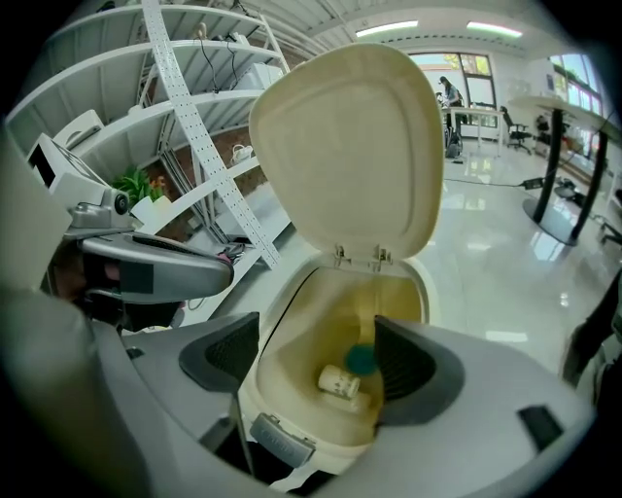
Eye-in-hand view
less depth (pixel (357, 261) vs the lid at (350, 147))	lid at (350, 147)
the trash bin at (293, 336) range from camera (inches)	9
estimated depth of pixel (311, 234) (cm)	23
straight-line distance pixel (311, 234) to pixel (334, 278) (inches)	3
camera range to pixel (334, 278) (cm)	25
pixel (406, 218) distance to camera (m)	0.15
